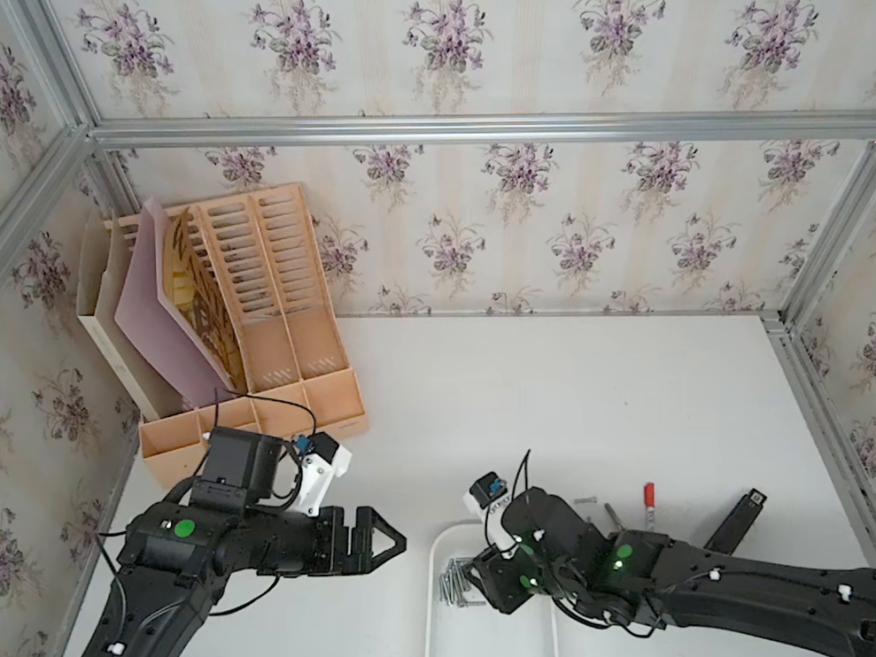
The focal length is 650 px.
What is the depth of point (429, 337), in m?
1.240
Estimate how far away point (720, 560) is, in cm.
55.3
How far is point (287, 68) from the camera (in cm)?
92.6
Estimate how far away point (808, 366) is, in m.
1.221
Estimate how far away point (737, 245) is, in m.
1.172
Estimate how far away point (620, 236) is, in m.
1.157
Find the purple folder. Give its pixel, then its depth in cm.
(146, 316), 85.6 cm
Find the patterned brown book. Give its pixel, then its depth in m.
(194, 290), 0.994 m
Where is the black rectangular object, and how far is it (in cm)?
(730, 533), 94.7 cm
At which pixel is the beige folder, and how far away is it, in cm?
(101, 282), 84.2 cm
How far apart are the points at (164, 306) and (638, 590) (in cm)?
66.5
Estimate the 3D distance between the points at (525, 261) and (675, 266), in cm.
28.2
